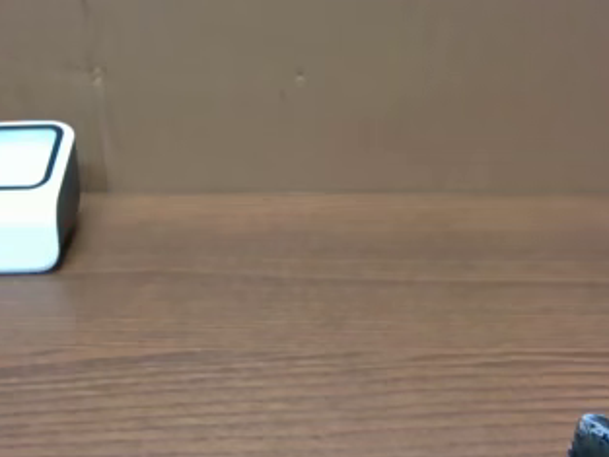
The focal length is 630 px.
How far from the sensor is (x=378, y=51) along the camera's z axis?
1.937 feet

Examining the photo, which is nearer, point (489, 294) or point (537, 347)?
point (537, 347)

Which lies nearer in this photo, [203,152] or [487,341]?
[487,341]

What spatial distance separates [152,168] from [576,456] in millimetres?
581

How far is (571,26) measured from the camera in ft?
1.92

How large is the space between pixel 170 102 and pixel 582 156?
0.41 metres

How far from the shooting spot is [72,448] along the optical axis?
32.9 cm

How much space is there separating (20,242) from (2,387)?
14.1cm

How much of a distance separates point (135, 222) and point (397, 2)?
311mm

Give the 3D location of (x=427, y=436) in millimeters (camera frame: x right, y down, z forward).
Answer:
(65, 112, 347)

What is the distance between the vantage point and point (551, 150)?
0.64 m

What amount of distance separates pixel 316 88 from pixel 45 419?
38.6 cm

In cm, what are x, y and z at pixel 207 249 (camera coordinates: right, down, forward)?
(-8.3, 1.8, 53.1)

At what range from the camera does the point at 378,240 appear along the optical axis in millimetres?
552

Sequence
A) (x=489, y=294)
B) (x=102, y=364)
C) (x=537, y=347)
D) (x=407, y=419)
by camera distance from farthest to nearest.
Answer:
(x=489, y=294)
(x=537, y=347)
(x=102, y=364)
(x=407, y=419)

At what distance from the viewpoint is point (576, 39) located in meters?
0.59

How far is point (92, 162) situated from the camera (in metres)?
0.63

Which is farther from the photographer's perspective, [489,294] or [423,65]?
[423,65]

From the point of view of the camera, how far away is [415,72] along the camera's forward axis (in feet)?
1.97

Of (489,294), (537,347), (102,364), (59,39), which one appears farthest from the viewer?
(59,39)

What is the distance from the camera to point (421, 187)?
65.3 cm

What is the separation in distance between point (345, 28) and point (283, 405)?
36.1 cm

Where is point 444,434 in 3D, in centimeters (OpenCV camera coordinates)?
(7.5, 11.1, 34.9)
